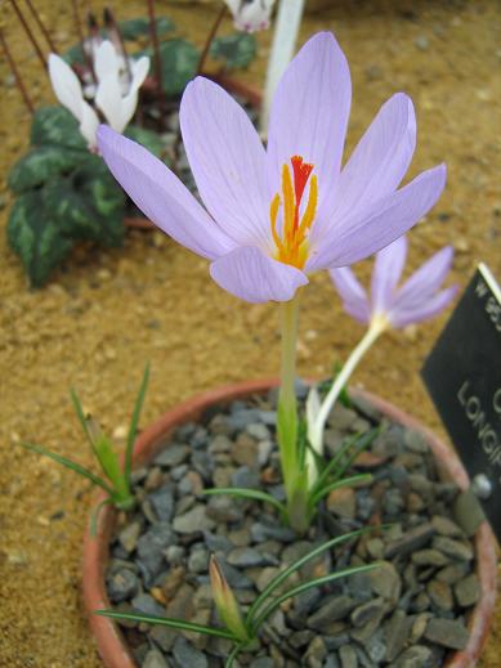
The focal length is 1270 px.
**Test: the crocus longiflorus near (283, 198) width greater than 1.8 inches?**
Yep.

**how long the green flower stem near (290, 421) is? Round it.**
3 inches.

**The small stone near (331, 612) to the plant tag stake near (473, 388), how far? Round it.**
3 inches.

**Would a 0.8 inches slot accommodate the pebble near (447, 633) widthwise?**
Yep.

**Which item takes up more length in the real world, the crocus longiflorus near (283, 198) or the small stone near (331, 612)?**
The crocus longiflorus.

